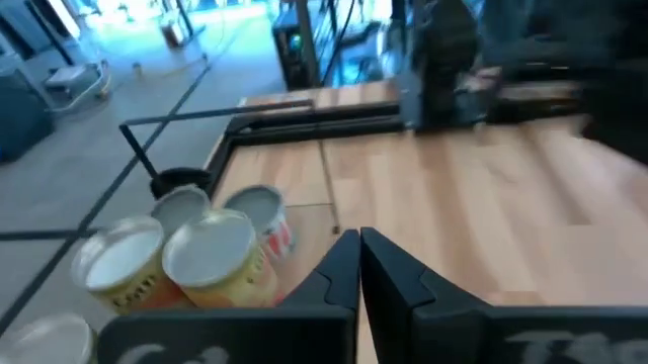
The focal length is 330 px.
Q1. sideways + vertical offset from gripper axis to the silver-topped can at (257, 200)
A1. left: 7.7 cm, down: 6.5 cm

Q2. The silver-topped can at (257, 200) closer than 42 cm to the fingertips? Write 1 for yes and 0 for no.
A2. 1

